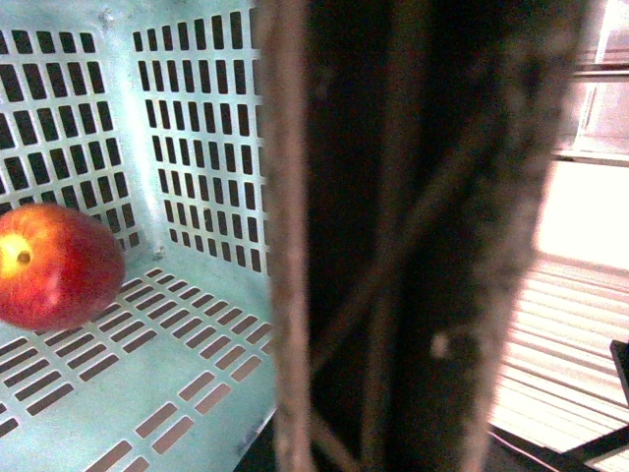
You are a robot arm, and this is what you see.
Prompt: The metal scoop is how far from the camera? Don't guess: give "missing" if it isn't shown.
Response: missing

Prompt: I'd like the distance from the camera to the apple. Don't guess: give "missing" if it isn't shown.
Response: approx. 20.1 cm

Prompt: Between the spot at pixel (192, 279) and the spot at pixel (235, 97), how far is it?
Response: approx. 14.5 cm

Prompt: Could you figure out which of the spot at pixel (153, 230) and the basket wall at (197, 118) is farther away? Don't guess: give "missing" if it isn't shown.
Response: the spot at pixel (153, 230)

